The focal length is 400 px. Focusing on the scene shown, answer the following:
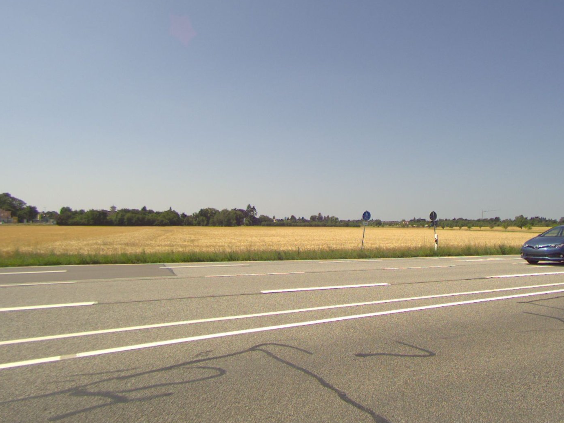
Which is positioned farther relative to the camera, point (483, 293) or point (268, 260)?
point (268, 260)

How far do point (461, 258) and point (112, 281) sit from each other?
1336cm

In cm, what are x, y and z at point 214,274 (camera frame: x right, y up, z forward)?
(-177, -159, 1075)

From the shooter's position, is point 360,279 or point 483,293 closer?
point 483,293

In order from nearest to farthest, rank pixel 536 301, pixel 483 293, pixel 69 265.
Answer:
pixel 536 301 < pixel 483 293 < pixel 69 265

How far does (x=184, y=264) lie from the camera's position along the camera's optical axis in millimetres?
14158

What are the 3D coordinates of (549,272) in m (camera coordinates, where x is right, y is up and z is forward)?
(7.35, -1.60, 10.55)

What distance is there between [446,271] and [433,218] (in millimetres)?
16996

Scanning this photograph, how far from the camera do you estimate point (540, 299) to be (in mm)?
7040

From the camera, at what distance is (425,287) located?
26.7 ft

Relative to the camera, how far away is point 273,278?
9.81m

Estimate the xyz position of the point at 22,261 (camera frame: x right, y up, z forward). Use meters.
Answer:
(-9.36, -1.75, 15.21)

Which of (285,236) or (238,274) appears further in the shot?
(285,236)

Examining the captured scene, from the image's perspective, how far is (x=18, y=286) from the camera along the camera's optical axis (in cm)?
896

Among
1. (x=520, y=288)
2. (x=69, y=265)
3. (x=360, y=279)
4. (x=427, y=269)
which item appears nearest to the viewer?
(x=520, y=288)

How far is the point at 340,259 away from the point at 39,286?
1043cm

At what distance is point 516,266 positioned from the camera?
12.1 metres

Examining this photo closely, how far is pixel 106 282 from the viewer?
376 inches

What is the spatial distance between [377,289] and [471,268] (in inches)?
212

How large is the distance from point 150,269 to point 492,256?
46.6 ft

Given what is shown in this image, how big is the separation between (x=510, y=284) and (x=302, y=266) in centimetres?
632

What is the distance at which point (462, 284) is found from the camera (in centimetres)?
854

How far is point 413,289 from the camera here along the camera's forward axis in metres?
7.97
